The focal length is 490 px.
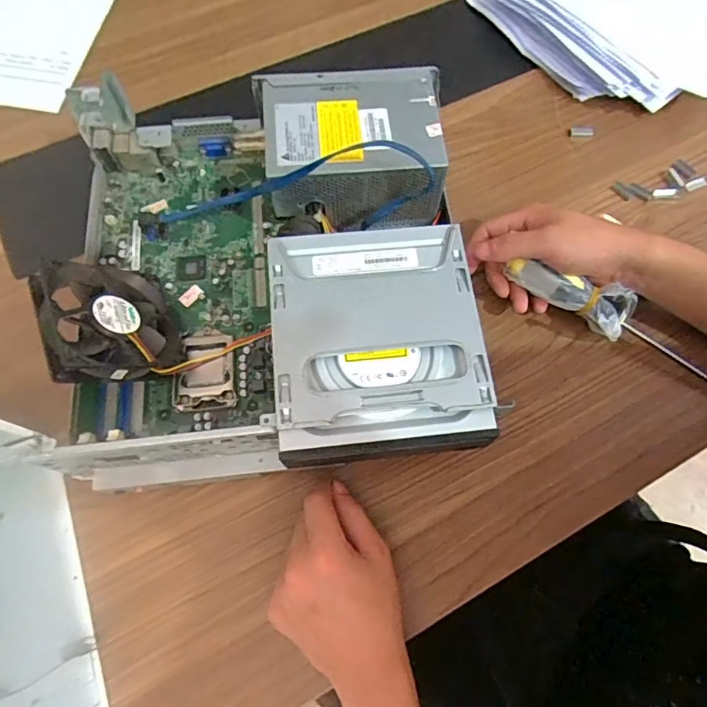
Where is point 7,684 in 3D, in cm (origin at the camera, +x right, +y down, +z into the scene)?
(-23.5, 22.5, 33.8)

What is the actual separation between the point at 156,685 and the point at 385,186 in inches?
16.15

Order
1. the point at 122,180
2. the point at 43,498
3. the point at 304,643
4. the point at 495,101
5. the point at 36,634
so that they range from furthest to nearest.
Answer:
the point at 495,101, the point at 122,180, the point at 43,498, the point at 36,634, the point at 304,643

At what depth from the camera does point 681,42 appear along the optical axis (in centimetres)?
68.0

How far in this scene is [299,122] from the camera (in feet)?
1.35

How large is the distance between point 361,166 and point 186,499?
29.7 centimetres

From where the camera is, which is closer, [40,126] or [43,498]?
[43,498]

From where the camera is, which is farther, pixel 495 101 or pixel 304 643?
pixel 495 101

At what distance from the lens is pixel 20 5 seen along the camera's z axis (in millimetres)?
570

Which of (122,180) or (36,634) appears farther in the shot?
(122,180)

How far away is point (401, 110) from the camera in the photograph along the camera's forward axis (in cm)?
42.2

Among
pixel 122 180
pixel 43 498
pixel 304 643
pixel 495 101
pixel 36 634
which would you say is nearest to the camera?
pixel 304 643

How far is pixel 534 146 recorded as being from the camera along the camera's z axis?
0.52 m

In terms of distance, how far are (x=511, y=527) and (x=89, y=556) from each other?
1.047ft

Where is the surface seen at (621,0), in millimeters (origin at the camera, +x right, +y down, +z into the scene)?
(365, -479, 657)

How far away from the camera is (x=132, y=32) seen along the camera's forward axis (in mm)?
566

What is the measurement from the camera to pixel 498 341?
0.43 m

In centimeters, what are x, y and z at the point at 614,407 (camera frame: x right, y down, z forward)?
(22.2, 4.6, 40.6)

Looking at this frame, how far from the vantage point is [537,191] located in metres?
0.49

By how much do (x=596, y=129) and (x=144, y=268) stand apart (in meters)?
0.49

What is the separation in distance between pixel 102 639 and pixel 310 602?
164 millimetres

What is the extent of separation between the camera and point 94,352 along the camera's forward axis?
362 millimetres

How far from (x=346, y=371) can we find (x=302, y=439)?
5.5cm
